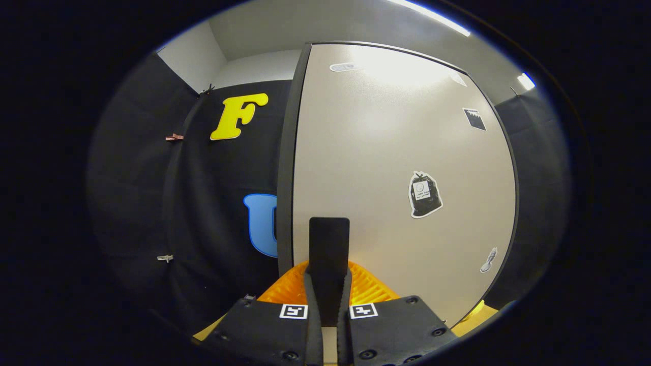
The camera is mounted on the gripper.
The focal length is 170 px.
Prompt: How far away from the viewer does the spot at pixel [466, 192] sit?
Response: 144 millimeters

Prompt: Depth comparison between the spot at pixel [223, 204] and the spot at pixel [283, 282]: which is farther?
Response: the spot at pixel [223, 204]

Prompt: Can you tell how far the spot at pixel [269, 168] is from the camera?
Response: 635 millimeters

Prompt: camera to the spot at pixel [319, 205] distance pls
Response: 154 millimeters

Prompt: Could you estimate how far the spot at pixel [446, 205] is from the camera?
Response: 145 millimeters

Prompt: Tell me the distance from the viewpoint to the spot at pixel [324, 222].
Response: 130 millimeters

